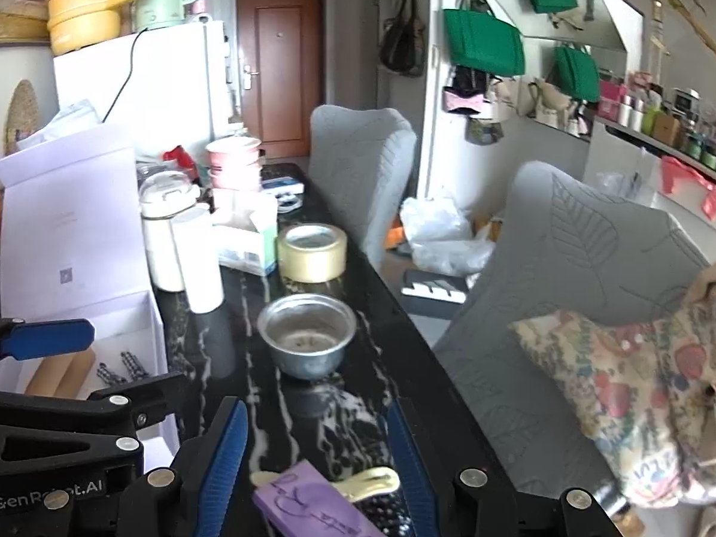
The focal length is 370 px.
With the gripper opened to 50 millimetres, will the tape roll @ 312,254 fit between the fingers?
No.
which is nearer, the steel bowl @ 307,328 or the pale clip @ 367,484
pale clip
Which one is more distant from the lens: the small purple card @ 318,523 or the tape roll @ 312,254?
tape roll
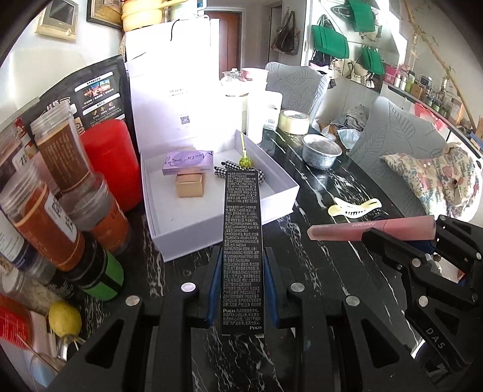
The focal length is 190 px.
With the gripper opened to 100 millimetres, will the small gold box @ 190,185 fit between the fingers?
Yes.
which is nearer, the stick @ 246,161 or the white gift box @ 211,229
white gift box
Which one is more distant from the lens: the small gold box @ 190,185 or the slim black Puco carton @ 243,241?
small gold box
